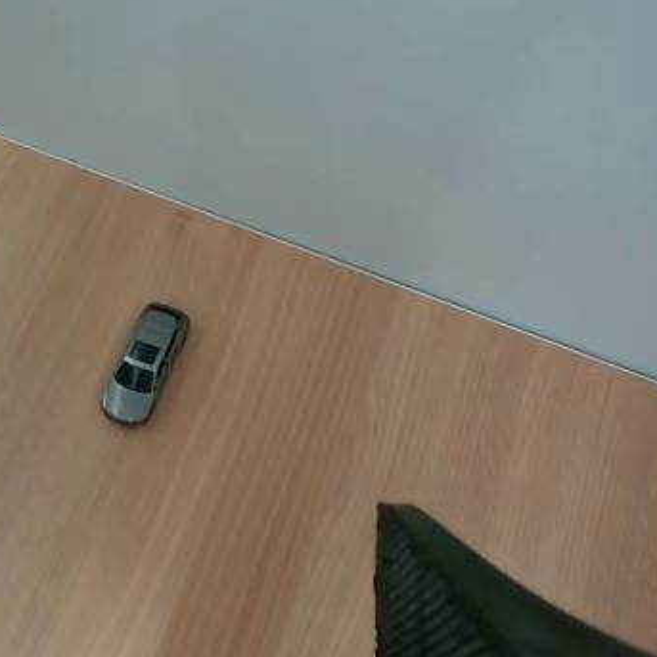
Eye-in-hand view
the car at column 161, row 330 max extent	0.063 meters
grip width for the car at column 161, row 330	0.024 meters
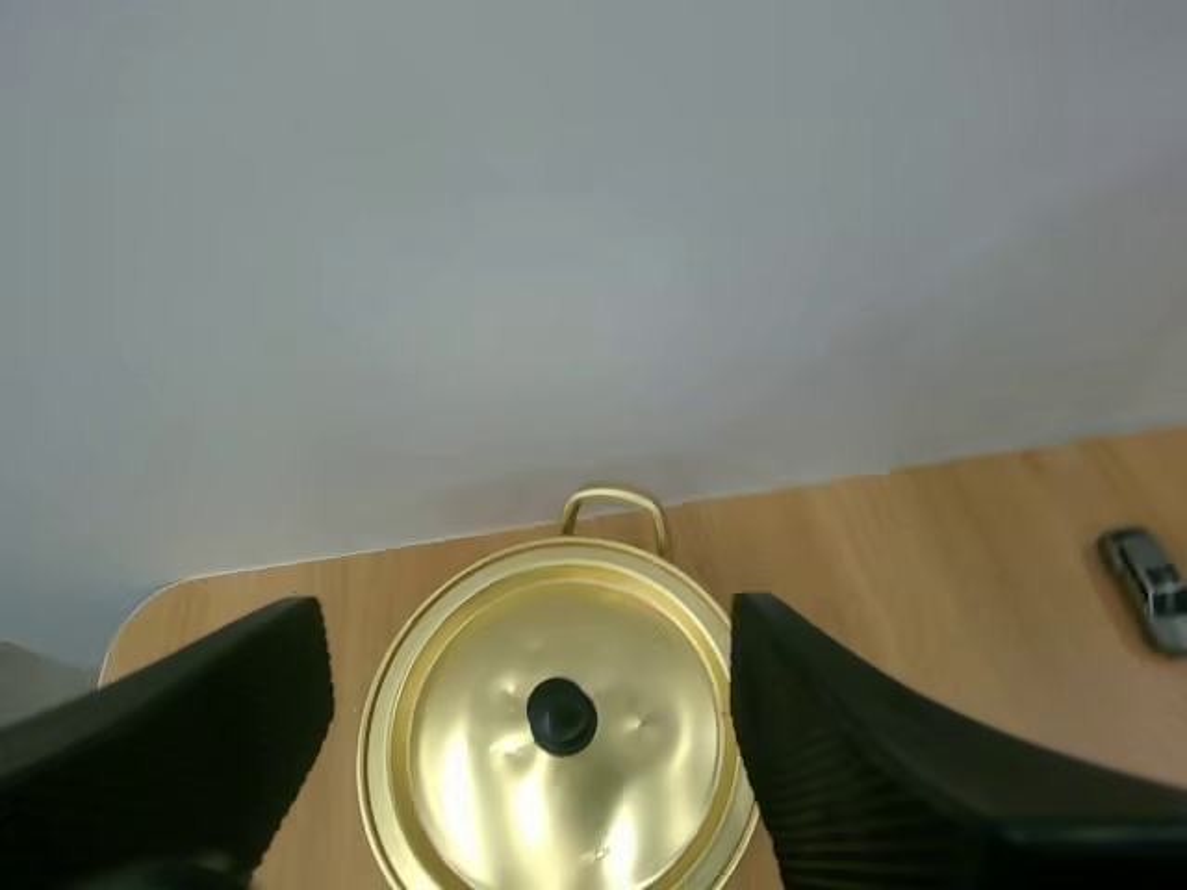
grip width for the small black knob at column 562, row 714	0.031 meters
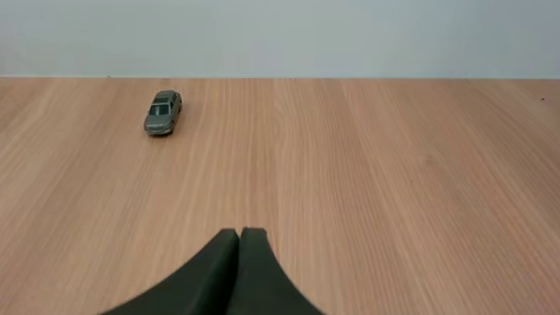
grip width for the small grey toy car at column 161, row 118	0.028 meters
